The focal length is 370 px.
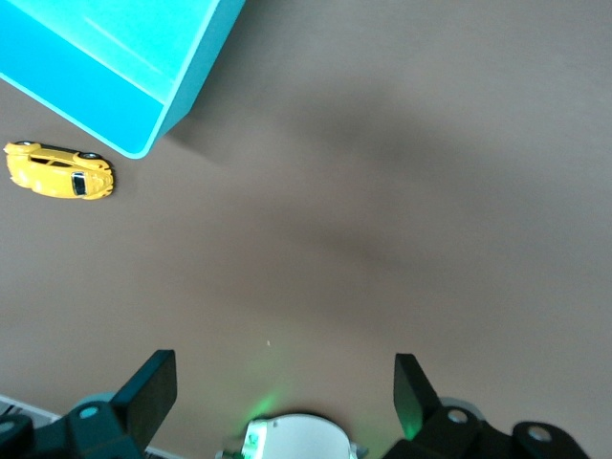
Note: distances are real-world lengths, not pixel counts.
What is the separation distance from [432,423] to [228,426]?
0.571 meters

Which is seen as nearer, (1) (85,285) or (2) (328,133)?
(2) (328,133)

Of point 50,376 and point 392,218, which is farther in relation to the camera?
point 50,376

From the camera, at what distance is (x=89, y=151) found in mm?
386

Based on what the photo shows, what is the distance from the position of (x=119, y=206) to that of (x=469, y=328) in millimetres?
436

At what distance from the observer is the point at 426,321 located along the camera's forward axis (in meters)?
0.452

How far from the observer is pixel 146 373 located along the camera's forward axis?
129mm

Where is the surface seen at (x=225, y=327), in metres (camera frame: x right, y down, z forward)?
(-0.110, 0.123, 0.484)

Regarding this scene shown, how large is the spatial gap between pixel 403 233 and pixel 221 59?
0.247 m

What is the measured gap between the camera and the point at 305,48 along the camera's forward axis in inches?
12.62

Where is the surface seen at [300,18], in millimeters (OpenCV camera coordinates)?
(-7, -181, 310)

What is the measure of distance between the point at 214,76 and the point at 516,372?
1.656 feet

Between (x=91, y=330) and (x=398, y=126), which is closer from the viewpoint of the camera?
(x=398, y=126)

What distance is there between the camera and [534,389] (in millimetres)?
493

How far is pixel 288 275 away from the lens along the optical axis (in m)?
0.436

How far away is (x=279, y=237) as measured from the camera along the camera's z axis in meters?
0.413

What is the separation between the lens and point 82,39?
12.97 inches

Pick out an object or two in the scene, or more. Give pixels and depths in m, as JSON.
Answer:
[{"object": "yellow beetle car", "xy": [59, 171], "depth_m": 0.363}, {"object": "teal bin", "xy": [115, 57], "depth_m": 0.334}]
